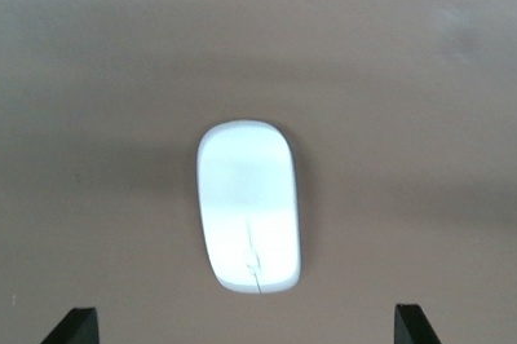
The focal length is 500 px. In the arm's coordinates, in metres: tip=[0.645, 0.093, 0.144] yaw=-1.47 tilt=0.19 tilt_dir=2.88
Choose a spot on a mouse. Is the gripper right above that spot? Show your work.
Mouse: at (247, 220)
Where the gripper would land: (279, 163)
Gap right in the image ≈ -0.022 m
Gap up in the image ≈ -0.038 m
Image right, in the arm's axes = (cos(yaw), sin(yaw)) = (cos(-1.47), sin(-1.47)) = (0.101, -0.995)
Image up, in the arm's axes = (-sin(yaw), cos(yaw)) = (0.995, 0.101)
Move = gap right × image right + gap up × image up = -0.022 × (0.101, -0.995) + (-0.038) × (0.995, 0.101) = (-0.040, 0.018) m
New position = tip + move = (0.645, 0.093) + (-0.040, 0.018) = (0.605, 0.111) m
Length of the move = √((-0.040)² + 0.018²) = 0.044 m
Lined up (within 0.02 m)? 0.044 ≥ 0.02, so no
